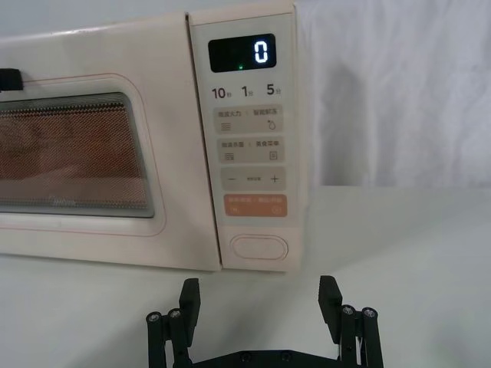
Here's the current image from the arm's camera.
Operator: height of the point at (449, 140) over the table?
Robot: It's 5.1 centimetres up.
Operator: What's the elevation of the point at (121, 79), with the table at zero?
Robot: Its height is 20.6 centimetres.
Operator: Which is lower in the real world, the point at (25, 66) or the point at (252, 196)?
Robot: The point at (252, 196) is lower.
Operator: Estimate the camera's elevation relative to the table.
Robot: The camera is at 21.6 centimetres.
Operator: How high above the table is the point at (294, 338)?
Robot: It's 0.0 centimetres up.
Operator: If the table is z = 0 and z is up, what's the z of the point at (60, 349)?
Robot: Its height is 0.0 centimetres.
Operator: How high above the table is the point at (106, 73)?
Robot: It's 21.2 centimetres up.
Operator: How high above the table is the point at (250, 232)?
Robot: Its height is 5.9 centimetres.
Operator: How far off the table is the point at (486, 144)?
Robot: Its height is 4.4 centimetres.
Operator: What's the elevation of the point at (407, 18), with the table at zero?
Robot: Its height is 25.2 centimetres.
